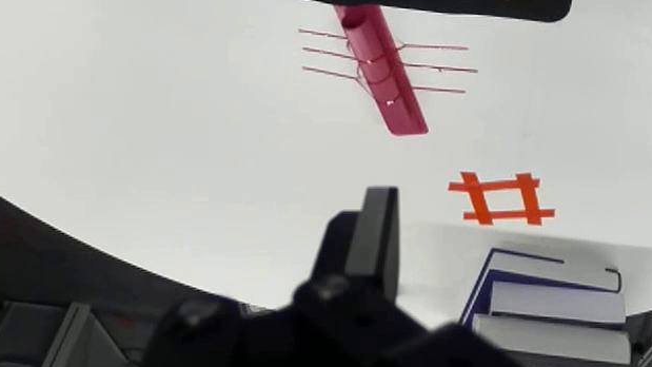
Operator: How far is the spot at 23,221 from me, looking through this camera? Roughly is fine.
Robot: 3281 millimetres
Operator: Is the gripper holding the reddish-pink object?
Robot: No, the reddish-pink object is lying on the table away from the gripper.
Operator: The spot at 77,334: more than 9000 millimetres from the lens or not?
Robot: nope
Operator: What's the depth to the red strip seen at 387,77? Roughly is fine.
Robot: 723 millimetres
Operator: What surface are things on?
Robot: A smooth white tabletop with a curved edge
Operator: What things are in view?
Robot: A reddish-pink holder with thin ties, an orange tape square, white blocks in a blue frame, and a dark gripper
